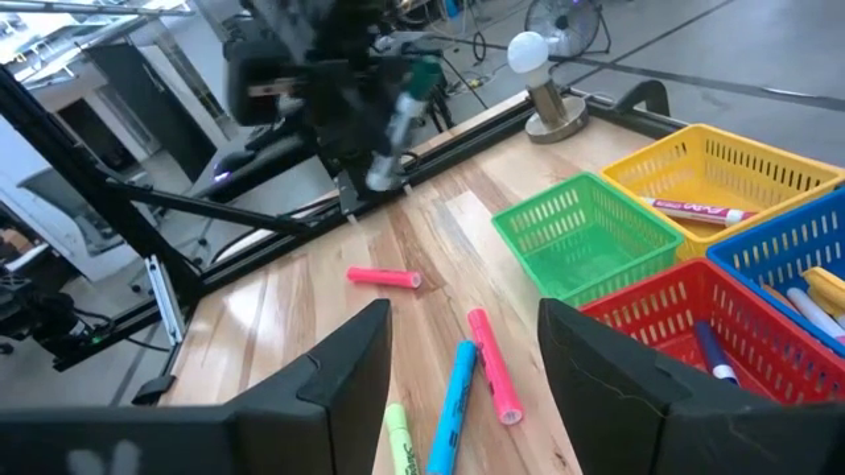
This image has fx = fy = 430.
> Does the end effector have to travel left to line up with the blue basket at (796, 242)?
no
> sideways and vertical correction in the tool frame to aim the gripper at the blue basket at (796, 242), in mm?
right by 251, then down by 51
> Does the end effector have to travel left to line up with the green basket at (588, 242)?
no
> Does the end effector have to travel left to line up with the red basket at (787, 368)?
no
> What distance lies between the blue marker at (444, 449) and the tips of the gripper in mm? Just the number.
243
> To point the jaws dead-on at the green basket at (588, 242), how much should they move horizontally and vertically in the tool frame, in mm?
right by 158, then down by 102
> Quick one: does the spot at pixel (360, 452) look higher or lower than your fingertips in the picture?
lower
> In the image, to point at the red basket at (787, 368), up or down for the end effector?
down
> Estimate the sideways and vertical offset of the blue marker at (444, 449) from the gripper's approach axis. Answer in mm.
right by 4, then down by 197
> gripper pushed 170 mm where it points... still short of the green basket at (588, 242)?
yes
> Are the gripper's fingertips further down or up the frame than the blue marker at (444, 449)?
up
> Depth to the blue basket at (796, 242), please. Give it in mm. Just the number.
298
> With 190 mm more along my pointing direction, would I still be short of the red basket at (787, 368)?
no
